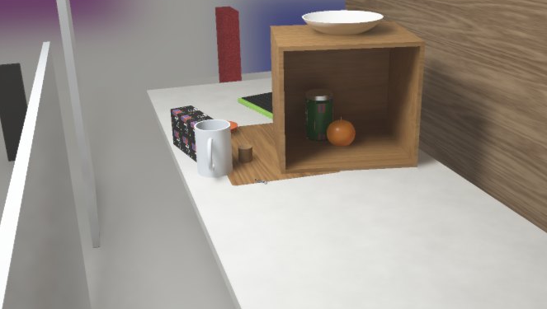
1. Report the depth value at the jar located at <318, 114>.
a) 0.9 m
b) 1.5 m
b
2. In this picture, how far from the camera is the cylinder located at <245, 153>?
a) 0.3 m
b) 1.4 m
c) 3.1 m
d) 0.7 m
b
3. What distance separates the bowl located at <342, 18> from the camera?
a) 0.9 m
b) 1.5 m
c) 0.6 m
d) 0.3 m
b
4. i need the depth for pixel <398, 188>
a) 2.0 m
b) 0.8 m
c) 0.5 m
d) 1.3 m
d
5. Find the depth of pixel <398, 107>.
a) 3.1 m
b) 12.8 m
c) 6.3 m
d) 1.5 m
d
6. Which of pixel <452, 68> and pixel <200, 152> is the camera farther from?
a) pixel <200, 152>
b) pixel <452, 68>
b
7. please estimate depth for the mug located at <214, 147>
a) 0.6 m
b) 0.3 m
c) 1.4 m
c
